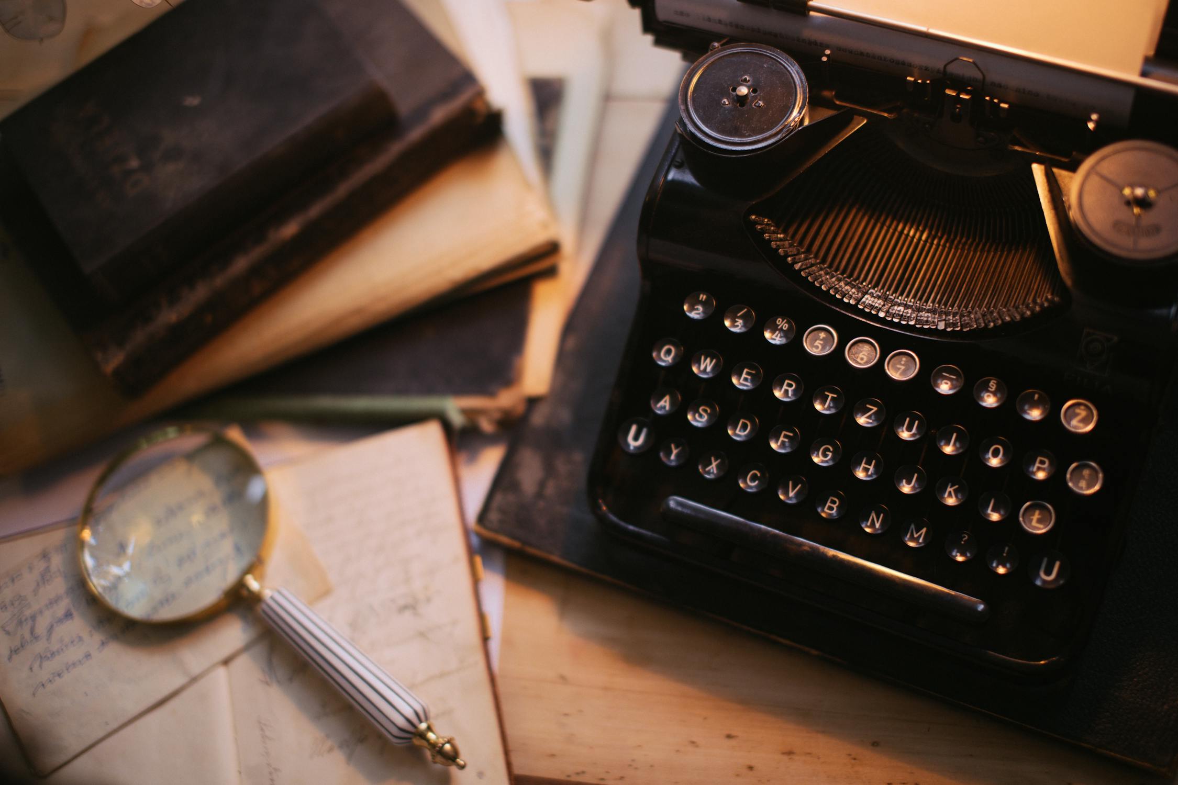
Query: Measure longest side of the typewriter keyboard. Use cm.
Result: 21.6
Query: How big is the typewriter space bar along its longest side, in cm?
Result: 14.2
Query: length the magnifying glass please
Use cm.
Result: 21.6
